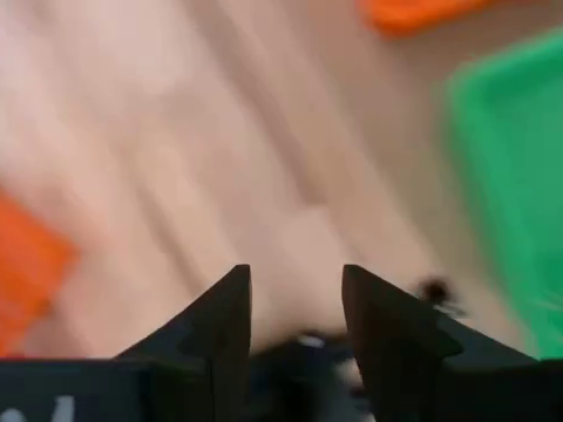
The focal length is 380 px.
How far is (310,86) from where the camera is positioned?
1.085ft

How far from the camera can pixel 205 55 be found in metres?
0.334

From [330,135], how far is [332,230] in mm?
83

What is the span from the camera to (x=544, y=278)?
0.327 meters

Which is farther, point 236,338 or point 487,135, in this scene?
point 487,135

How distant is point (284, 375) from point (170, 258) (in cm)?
14.7

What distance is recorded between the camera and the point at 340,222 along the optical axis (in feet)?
1.118

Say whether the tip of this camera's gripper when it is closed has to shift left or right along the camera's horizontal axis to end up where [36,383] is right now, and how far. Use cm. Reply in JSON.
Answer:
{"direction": "left", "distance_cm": 2.8}

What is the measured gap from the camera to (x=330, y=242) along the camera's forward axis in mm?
343

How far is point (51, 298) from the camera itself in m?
0.369

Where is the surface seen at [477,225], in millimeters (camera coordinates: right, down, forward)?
(169, 13, 334)

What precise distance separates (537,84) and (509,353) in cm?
33.4

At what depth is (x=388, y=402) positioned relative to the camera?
7.9 cm

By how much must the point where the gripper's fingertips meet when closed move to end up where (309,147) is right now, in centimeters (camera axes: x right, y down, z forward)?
(1.8, -7.5, 22.7)

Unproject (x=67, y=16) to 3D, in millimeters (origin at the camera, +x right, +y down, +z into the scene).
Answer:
(-195, -177, 338)

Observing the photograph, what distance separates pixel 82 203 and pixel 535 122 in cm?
40.7

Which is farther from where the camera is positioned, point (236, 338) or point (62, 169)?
point (62, 169)

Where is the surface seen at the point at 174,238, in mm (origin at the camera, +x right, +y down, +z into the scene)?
(-100, 26, 353)

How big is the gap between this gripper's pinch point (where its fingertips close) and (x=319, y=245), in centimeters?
23.6

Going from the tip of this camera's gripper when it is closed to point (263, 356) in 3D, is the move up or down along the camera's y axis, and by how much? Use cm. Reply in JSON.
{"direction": "down", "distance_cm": 11.2}

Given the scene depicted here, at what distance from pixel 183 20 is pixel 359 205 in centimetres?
22.5

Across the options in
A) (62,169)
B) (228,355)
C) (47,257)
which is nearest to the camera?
(228,355)

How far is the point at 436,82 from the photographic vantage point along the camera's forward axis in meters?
0.324

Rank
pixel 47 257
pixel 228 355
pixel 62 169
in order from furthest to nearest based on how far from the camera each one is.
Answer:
pixel 62 169 > pixel 47 257 > pixel 228 355

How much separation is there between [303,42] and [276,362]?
11.00 inches

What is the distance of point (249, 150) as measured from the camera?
0.340 m

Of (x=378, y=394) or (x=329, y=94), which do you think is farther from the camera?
(x=329, y=94)
